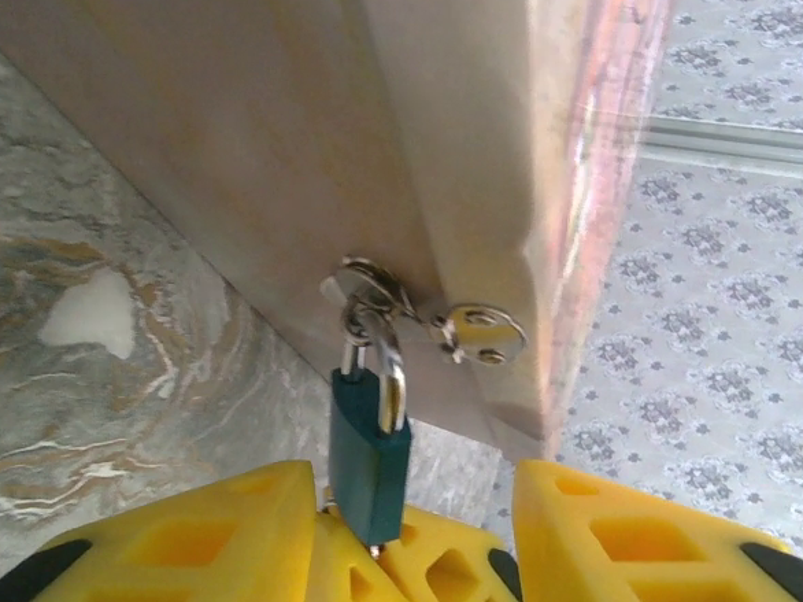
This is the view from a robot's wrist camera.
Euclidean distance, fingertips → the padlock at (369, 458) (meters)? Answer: 0.011 m
